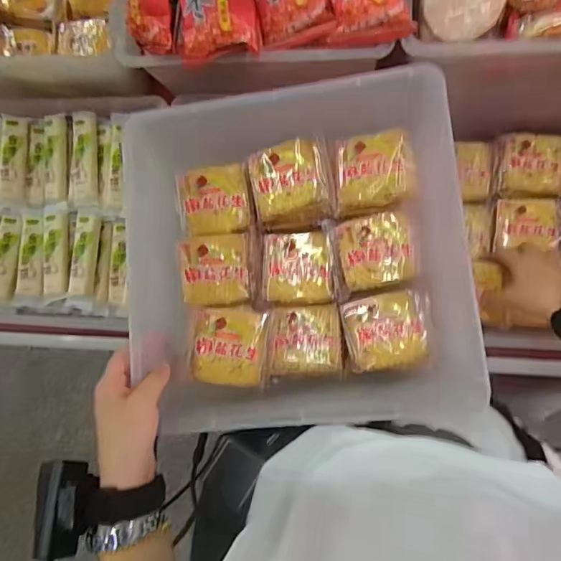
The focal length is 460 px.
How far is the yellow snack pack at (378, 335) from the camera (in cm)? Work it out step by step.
Edges: (344, 340), (425, 325)
True size ≈ 8.0 cm
Size in the image = √((425 − 344)² + (340 − 325)²) = 82 px
Depth = focal length × true size / size in the image = 460 × 8.0 / 82 = 44.9 cm
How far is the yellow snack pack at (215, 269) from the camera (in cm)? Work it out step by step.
Edges: (215, 234), (215, 305)
True size ≈ 7.3 cm
Size in the image = 305 − 234 = 71 px
Depth = focal length × true size / size in the image = 460 × 7.3 / 71 = 47.3 cm
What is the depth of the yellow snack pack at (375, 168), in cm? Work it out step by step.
Edges: (373, 133), (373, 211)
True size ≈ 7.7 cm
Size in the image = 211 − 133 = 78 px
Depth = focal length × true size / size in the image = 460 × 7.7 / 78 = 45.4 cm
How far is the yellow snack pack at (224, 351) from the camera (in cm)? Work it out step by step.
Edges: (229, 306), (228, 386)
True size ≈ 7.9 cm
Size in the image = √((229 − 228)² + (386 − 306)²) = 80 px
Depth = focal length × true size / size in the image = 460 × 7.9 / 80 = 45.4 cm
